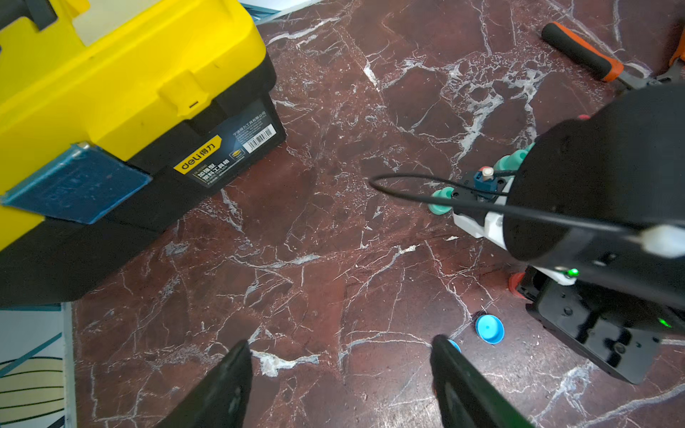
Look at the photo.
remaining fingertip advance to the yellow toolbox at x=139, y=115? Still 4.9 in.
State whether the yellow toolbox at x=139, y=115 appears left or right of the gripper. Left, judging by the image.
